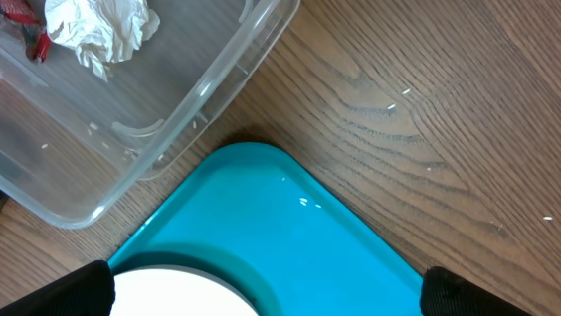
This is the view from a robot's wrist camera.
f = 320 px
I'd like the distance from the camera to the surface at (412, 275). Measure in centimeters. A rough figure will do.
28

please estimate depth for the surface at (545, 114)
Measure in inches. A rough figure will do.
10

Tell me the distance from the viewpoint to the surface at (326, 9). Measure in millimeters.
233

